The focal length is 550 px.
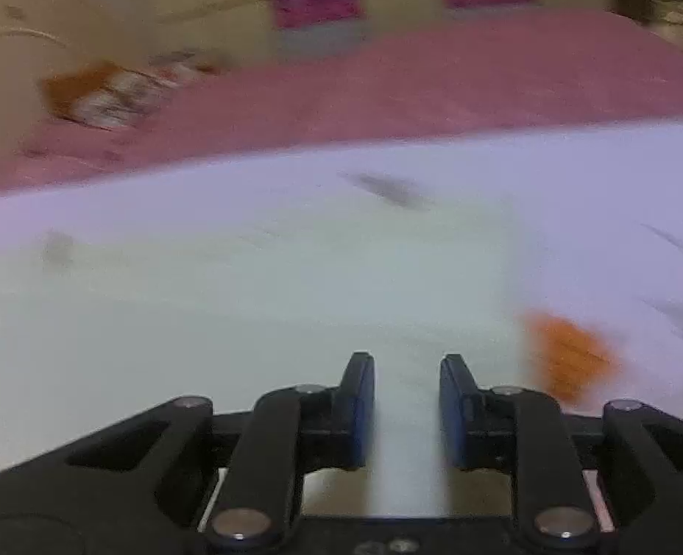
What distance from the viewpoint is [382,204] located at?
284 mm

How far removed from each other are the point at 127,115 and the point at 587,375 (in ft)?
5.630

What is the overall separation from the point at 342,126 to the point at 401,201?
860 millimetres

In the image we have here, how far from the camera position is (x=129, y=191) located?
0.371m

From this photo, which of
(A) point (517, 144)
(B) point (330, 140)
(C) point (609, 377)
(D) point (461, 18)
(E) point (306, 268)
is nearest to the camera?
(C) point (609, 377)

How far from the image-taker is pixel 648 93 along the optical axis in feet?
3.192

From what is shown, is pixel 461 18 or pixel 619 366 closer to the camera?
pixel 619 366

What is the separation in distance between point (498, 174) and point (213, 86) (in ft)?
5.644

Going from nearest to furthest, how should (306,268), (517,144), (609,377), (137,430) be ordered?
1. (137,430)
2. (609,377)
3. (306,268)
4. (517,144)

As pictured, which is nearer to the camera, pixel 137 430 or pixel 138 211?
pixel 137 430

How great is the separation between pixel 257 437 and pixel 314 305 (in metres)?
0.126

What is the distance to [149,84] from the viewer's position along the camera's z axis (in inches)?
69.11

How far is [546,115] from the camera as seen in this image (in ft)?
3.180

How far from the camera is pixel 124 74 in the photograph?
172.0cm

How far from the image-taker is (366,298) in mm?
207

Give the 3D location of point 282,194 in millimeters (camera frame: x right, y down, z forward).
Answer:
(-34, -47, 315)

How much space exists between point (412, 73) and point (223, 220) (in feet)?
3.754

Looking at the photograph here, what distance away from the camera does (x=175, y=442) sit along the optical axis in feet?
0.267

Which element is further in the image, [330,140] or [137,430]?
[330,140]

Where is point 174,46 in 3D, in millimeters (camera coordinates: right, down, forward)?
(-800, -1047, 2313)

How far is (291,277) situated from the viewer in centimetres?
22.8

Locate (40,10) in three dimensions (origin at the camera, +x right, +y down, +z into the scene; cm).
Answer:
(-104.1, -85.5, 148.8)

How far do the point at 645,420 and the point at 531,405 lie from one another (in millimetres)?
21
